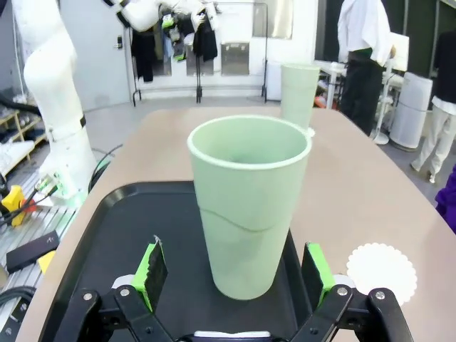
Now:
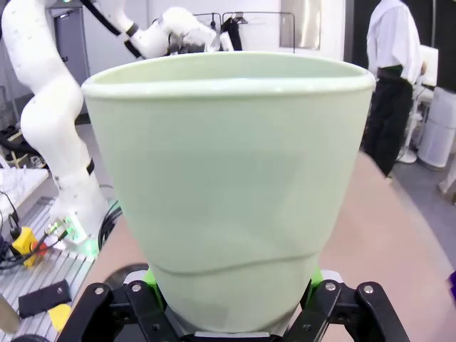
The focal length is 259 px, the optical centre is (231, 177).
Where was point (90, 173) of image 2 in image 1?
[82, 126]
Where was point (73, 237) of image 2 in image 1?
[62, 192]
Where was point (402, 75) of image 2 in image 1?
[371, 57]
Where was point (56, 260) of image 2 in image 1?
[45, 216]
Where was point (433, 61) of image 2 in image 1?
[404, 48]
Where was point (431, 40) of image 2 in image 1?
[402, 30]
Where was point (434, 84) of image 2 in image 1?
[404, 69]
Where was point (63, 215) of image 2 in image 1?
[53, 170]
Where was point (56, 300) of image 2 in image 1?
[46, 249]
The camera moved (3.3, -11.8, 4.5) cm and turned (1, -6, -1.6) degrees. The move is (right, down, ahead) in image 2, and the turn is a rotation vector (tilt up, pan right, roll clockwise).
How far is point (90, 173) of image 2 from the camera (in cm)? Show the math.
In image 1: (82, 126)
Lens distortion: too large to triangulate
Depth ≈ 56.9 cm
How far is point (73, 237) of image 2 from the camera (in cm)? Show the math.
In image 1: (62, 192)
Lens distortion: too large to triangulate
Depth ≈ 57.4 cm
